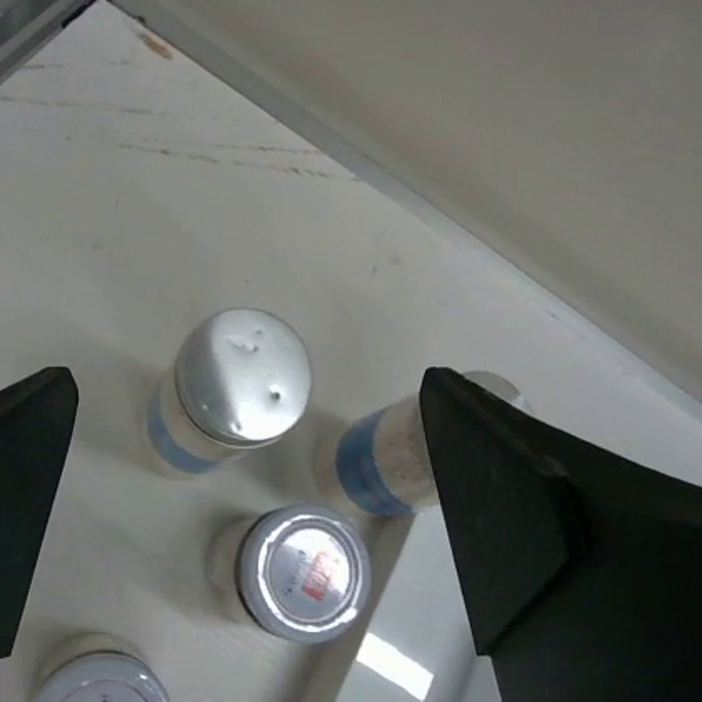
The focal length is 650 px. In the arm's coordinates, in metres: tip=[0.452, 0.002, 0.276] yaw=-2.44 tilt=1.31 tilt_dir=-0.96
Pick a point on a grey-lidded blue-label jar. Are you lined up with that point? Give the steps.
Grey-lidded blue-label jar: pixel (235, 389)
Spot straight below the gripper: (114, 509)
Gap right in the picture ≈ 0.029 m
Gap up in the picture ≈ 0.032 m
Picture right, in the arm's axes = (cos(yaw), sin(yaw)) = (cos(-2.44), sin(-2.44)) = (-0.764, -0.645)
Picture up, in the arm's axes = (-sin(yaw), cos(yaw)) = (0.645, -0.764)
Move = gap right · picture right + gap up · picture up = 0.029 · (-0.764, -0.645) + 0.032 · (0.645, -0.764) = (-0.002, -0.043) m
Goal = tip + move = (0.452, 0.002) + (-0.002, -0.043) = (0.450, -0.041) m
Distance to move = √((-0.002)² + (-0.043)²) = 0.043 m
Lined up (within 0.02 m)? 0.043 ≥ 0.02, so no
